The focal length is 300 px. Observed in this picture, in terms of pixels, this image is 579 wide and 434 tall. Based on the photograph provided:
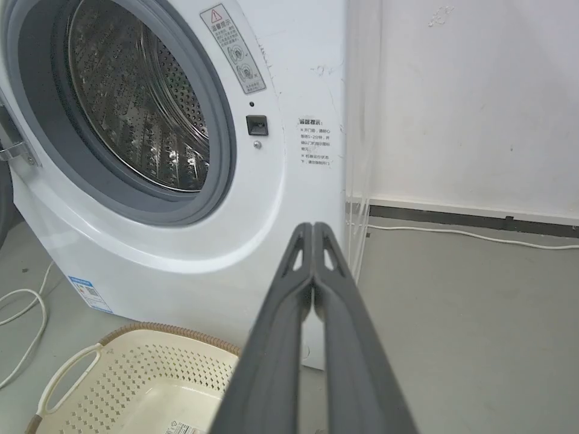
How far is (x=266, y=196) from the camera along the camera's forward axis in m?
0.366

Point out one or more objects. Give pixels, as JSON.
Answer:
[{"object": "white cable", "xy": [501, 240]}]

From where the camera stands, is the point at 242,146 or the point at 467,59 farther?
the point at 467,59

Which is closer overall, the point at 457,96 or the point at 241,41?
the point at 241,41

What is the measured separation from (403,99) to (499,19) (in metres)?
0.243

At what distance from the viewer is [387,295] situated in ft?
2.299

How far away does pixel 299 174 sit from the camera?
12.30 inches

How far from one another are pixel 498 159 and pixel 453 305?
0.393 m

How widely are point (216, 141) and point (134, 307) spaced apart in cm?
47.6

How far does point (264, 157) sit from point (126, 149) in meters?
0.358

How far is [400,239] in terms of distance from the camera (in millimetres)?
848

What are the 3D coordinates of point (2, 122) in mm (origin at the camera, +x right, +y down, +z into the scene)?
(-437, -144, 449)

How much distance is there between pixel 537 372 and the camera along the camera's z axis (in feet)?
1.700

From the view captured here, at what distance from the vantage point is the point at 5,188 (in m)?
0.465

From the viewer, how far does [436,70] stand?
661mm

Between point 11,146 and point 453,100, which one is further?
point 453,100

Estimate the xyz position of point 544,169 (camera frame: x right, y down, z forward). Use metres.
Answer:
(0.644, -0.120, 0.698)

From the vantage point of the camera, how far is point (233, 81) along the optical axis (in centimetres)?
30.0
